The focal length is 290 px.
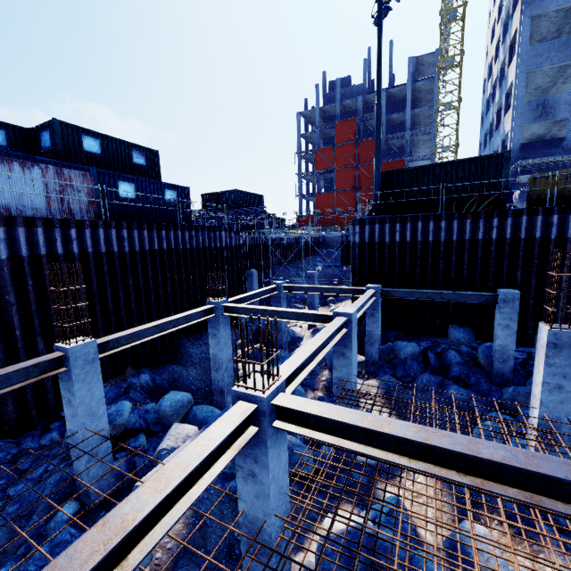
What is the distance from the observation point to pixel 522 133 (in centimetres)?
2683

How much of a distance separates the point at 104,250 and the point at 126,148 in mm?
9245

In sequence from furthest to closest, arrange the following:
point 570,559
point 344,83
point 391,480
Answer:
point 344,83 > point 391,480 > point 570,559

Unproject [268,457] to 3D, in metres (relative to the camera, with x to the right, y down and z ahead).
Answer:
(-0.24, 2.49, 4.14)

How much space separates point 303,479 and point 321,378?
566 centimetres

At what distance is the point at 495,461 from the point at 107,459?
821cm

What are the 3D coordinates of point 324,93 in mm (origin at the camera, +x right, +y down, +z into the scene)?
(7740, -38344, 56938)

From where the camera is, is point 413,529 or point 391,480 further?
point 391,480

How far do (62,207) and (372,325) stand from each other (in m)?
14.5

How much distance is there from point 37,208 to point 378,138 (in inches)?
621

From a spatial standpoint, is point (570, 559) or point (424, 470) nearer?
point (424, 470)

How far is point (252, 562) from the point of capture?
461 cm

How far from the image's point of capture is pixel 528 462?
2.90 meters

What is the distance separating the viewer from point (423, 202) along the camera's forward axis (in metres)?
15.0

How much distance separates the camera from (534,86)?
26312 millimetres

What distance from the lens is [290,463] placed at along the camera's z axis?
8.63 metres

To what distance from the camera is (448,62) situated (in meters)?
34.9

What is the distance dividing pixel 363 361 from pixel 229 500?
336 inches

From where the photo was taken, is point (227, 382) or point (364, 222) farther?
point (364, 222)

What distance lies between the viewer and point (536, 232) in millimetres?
11953

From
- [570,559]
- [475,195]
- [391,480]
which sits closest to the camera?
[570,559]

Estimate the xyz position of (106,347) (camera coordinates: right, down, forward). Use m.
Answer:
(-4.55, 1.58, 7.26)

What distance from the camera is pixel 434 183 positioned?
14.6 m
